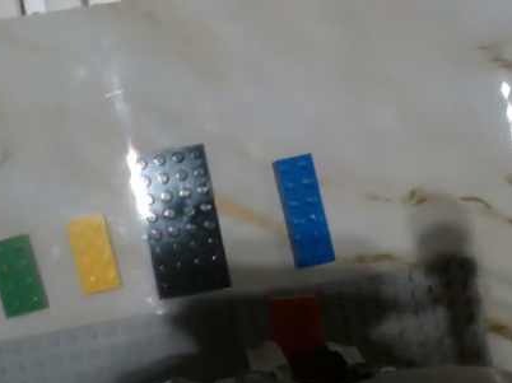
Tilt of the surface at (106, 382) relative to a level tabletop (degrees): 0 degrees
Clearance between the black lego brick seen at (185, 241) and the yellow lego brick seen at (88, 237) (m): 0.015 meters
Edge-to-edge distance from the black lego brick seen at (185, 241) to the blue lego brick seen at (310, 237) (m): 0.026 meters
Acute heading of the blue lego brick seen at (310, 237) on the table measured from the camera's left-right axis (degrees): 76 degrees
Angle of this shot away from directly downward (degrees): 11 degrees
